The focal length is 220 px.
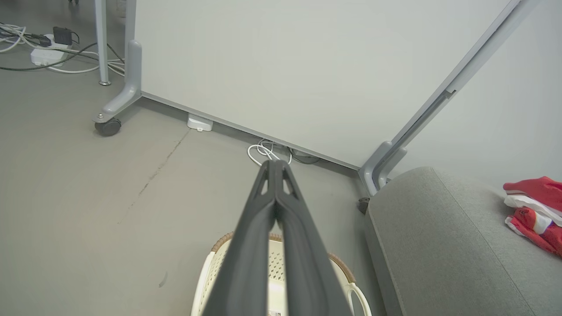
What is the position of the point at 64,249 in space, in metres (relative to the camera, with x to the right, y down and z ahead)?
(-0.428, 0.195, 0.400)

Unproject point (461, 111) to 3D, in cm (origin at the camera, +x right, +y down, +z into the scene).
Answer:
(64.8, -14.3, 75.0)

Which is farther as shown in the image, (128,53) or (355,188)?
(355,188)

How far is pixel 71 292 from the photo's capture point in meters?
0.358

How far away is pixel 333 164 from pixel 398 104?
0.391 metres

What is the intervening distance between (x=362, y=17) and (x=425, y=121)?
1.463 ft

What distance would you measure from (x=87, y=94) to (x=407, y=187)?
3.568 feet

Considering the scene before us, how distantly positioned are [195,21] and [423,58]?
697 mm

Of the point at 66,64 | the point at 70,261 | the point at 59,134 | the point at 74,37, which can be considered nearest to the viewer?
the point at 70,261

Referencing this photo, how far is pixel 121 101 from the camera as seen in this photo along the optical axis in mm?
668

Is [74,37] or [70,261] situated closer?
[70,261]

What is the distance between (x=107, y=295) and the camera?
378 mm

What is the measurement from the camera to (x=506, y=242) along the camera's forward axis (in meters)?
0.376

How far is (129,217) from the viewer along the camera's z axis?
0.495 meters

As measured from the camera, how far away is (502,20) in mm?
587

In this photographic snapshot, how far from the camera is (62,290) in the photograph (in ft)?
1.162

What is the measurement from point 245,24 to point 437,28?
55.6 cm

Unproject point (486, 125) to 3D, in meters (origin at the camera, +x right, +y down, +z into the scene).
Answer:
(0.769, -0.098, 0.775)

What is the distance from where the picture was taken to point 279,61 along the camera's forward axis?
674 mm

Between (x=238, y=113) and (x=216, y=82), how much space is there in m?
0.133

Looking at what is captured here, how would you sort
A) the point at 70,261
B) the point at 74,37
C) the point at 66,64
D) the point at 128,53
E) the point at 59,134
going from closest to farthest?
the point at 70,261
the point at 59,134
the point at 128,53
the point at 66,64
the point at 74,37

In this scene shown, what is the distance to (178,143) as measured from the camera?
73.4 cm

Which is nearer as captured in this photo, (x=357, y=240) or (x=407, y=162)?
(x=357, y=240)
